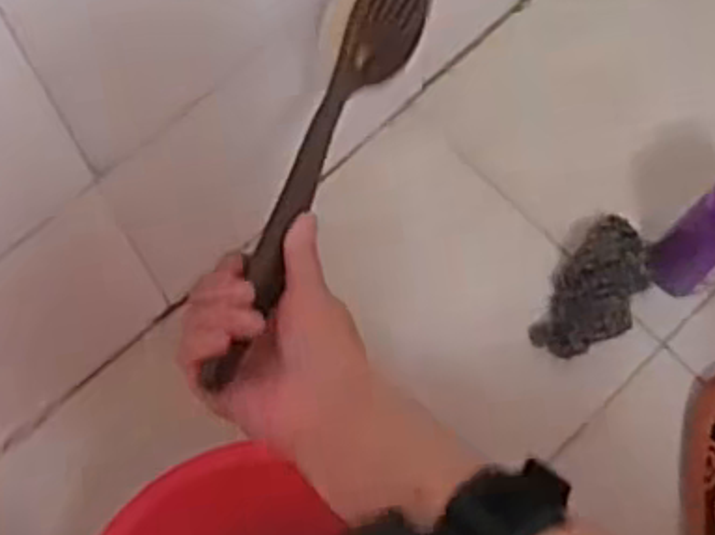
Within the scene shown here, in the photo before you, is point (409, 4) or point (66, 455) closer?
point (409, 4)

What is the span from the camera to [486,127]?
37.56 inches

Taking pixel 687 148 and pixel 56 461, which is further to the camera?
pixel 687 148

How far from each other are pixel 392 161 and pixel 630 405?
0.286 m

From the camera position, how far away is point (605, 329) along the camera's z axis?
84.9cm

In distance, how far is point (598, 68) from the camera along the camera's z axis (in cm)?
96.5

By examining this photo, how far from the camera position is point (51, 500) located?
817 millimetres

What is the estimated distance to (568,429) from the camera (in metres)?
0.868

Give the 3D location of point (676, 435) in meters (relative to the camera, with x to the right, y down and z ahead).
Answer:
(0.248, 0.128, 0.858)

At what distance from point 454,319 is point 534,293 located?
0.072 metres

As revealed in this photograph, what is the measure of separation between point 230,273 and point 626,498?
45.1 centimetres

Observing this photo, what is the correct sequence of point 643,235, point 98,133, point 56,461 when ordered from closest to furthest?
point 98,133 → point 56,461 → point 643,235

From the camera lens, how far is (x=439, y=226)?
930 millimetres

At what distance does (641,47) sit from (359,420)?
609mm

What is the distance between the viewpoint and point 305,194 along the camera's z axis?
0.585 metres

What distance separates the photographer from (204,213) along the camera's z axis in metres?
0.788

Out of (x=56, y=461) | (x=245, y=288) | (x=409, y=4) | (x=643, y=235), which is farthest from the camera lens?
(x=643, y=235)

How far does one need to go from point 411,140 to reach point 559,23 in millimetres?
184

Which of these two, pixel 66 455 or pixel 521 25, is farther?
pixel 521 25

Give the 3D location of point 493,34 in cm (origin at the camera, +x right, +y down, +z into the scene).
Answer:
(12.8, -22.0, 97.5)

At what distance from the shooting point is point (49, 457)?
81.6cm

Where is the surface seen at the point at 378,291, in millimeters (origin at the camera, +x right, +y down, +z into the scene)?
(17, 19, 917)

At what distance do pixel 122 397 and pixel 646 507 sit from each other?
0.412 metres
